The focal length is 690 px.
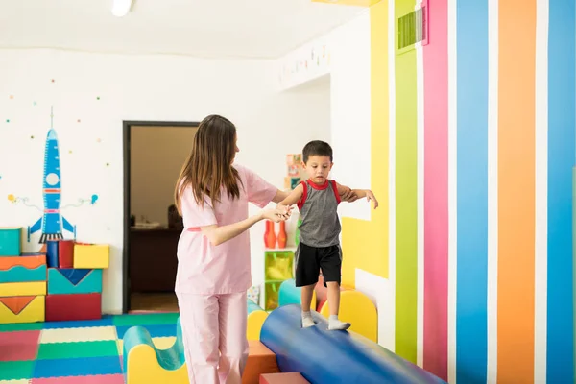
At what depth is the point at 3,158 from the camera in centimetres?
718

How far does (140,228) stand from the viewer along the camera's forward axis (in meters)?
9.05

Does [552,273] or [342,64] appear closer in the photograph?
[552,273]

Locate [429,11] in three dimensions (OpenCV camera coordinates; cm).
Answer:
(86, -109, 419)

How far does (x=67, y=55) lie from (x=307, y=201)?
466cm

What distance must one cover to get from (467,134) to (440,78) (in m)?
0.46

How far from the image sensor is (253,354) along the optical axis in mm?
4035

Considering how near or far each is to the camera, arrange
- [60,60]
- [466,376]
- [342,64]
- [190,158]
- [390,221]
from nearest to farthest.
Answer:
1. [190,158]
2. [466,376]
3. [390,221]
4. [342,64]
5. [60,60]

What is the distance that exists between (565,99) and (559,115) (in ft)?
0.26

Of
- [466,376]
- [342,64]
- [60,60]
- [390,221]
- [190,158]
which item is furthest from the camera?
[60,60]

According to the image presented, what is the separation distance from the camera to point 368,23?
5258 millimetres

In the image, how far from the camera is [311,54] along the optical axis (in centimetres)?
657

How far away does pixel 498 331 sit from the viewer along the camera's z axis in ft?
11.5

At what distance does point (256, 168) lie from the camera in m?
7.70

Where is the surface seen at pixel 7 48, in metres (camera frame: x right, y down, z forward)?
(-2.90, -1.48, 7.16)

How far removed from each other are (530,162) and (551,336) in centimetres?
80

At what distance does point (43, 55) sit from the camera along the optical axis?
723cm

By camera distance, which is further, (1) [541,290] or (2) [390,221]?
(2) [390,221]

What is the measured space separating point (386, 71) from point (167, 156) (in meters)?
5.92

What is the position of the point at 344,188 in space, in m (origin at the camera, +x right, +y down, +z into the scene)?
(0.30, -0.02, 3.68)

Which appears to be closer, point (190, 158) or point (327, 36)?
point (190, 158)

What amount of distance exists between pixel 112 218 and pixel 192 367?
4.49 meters

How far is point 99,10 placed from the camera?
5.64m
